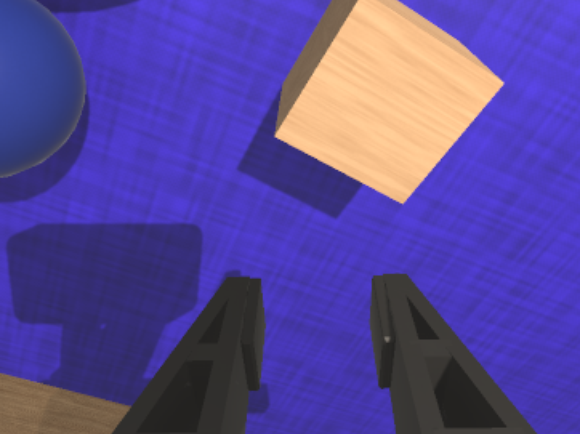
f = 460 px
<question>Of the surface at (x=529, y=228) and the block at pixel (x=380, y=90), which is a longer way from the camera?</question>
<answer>The surface at (x=529, y=228).</answer>
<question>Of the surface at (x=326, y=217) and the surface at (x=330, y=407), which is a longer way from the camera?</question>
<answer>The surface at (x=330, y=407).</answer>
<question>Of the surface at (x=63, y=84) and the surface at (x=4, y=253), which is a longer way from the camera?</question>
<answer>The surface at (x=4, y=253).</answer>
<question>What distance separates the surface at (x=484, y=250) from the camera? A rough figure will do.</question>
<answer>23 cm.</answer>
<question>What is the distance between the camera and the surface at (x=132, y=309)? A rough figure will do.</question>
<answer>26 cm.</answer>
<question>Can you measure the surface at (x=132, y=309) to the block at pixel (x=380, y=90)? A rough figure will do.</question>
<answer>19 cm.</answer>
